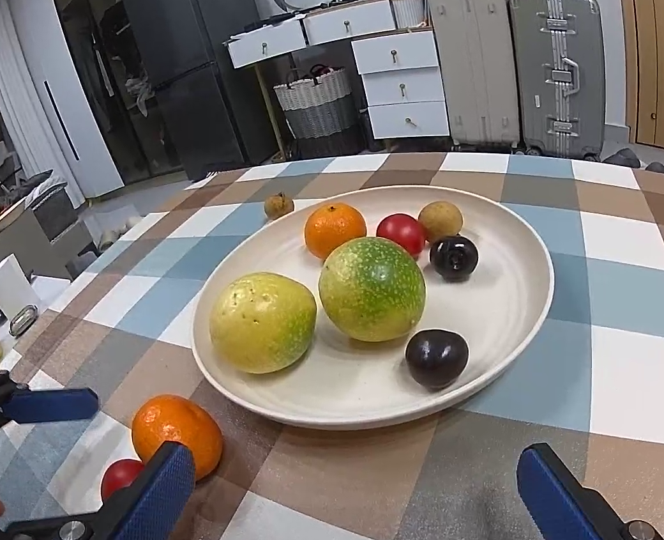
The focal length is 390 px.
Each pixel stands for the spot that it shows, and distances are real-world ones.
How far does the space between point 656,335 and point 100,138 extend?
10.395 feet

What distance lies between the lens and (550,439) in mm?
127

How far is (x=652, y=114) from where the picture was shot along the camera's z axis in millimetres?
1354

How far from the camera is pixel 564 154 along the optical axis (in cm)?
130.6

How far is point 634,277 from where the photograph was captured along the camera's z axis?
7.29 inches

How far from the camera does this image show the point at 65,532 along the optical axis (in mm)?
56

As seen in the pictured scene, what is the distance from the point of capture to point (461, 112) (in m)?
1.457

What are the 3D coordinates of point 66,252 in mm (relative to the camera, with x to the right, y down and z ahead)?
(-1194, -133, 1474)

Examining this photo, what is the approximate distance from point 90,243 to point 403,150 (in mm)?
1527

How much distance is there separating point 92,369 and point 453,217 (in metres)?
0.274

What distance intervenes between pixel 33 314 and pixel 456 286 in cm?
71.6

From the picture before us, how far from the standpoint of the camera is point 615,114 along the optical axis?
58.21 inches

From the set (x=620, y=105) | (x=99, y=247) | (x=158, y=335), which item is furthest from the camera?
(x=99, y=247)

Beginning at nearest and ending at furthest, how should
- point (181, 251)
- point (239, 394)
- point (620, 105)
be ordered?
point (239, 394)
point (181, 251)
point (620, 105)

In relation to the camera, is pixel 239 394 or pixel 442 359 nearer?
pixel 442 359

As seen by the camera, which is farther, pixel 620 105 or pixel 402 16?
pixel 620 105

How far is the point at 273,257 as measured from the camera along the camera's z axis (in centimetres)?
27.4

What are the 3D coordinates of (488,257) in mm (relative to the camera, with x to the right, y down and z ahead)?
(93, -10, 222)

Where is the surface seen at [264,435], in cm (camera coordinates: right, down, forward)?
(-3.2, 7.4, 16.5)

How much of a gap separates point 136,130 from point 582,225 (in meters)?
2.716

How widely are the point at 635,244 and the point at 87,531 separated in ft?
1.019

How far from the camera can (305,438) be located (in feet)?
0.522

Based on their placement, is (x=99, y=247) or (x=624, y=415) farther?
(x=99, y=247)
